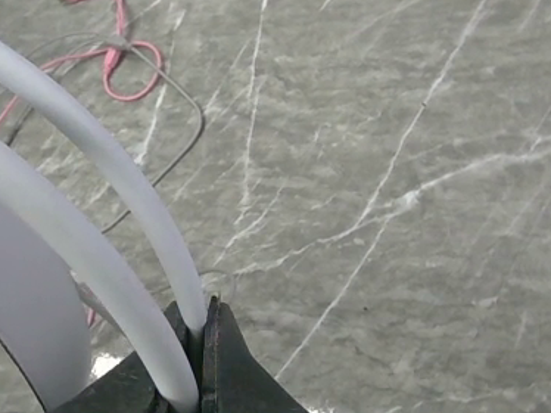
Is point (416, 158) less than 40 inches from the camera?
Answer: yes
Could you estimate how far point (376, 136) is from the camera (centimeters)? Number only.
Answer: 52.8
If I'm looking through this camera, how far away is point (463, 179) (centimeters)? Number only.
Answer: 48.8
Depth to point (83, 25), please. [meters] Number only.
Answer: 0.707
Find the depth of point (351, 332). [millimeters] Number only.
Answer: 442
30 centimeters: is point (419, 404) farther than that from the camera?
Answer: yes
